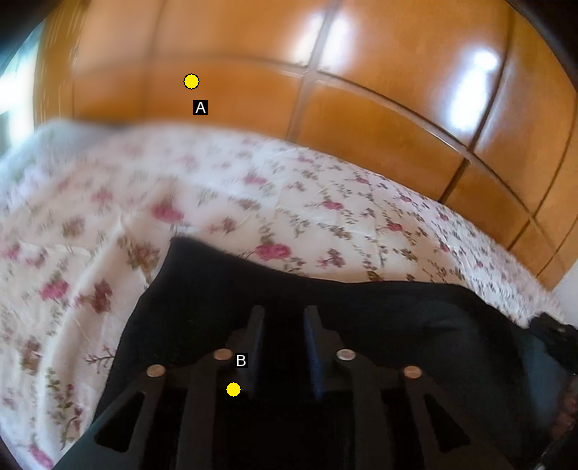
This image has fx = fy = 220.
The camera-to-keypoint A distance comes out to 34.0cm.
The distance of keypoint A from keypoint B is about 52.3cm.
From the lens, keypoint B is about 6.0cm away.
